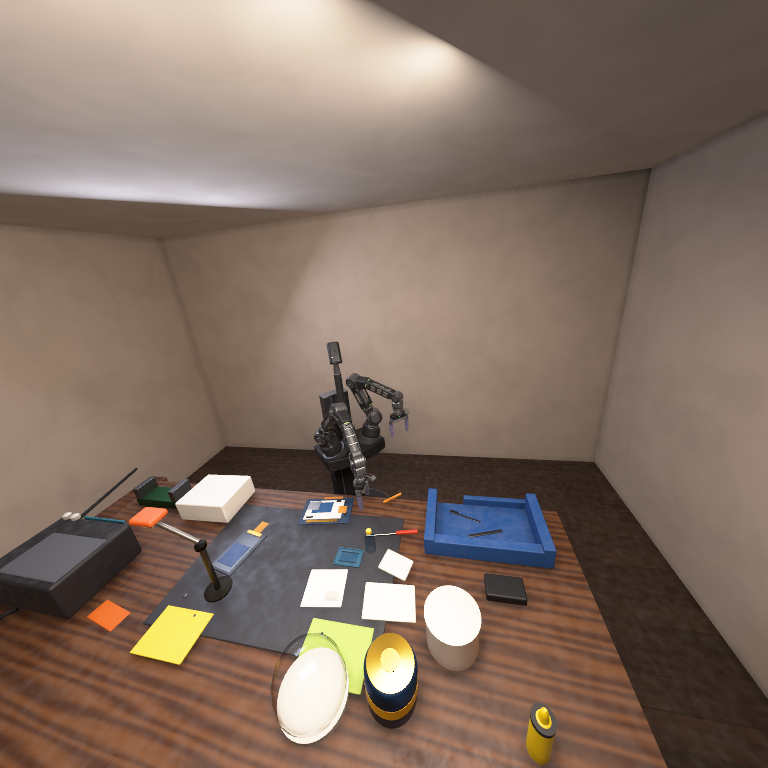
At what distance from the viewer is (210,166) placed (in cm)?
141.4

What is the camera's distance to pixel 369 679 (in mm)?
896

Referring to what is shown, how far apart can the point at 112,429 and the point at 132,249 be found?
1.747m

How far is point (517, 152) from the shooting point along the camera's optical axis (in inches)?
63.67

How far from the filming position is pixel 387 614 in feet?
3.991

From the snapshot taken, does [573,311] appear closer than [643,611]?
No

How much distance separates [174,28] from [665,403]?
296.5cm

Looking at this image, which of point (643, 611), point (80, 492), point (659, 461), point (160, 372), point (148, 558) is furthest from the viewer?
point (160, 372)

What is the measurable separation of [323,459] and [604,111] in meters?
2.264

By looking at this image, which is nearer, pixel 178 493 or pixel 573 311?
pixel 178 493

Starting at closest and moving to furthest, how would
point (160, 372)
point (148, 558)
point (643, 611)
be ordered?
point (148, 558)
point (643, 611)
point (160, 372)

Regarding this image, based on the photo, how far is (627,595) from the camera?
1904mm

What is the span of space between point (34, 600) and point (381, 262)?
300.7 centimetres

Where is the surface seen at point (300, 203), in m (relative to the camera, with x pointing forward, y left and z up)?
(2.280, 0.638, 1.380)

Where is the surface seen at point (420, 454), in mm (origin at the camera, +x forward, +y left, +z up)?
(3530, -432, -835)

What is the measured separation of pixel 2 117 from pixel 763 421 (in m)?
3.180

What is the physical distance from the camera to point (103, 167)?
4.312ft

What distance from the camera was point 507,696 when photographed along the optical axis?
97.3 centimetres

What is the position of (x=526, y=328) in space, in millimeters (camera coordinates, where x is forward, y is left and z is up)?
(2786, -1332, 519)

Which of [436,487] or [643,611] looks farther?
[436,487]

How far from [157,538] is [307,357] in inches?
81.50

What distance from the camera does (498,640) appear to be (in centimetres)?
111.8

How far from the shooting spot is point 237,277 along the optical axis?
317.4 cm
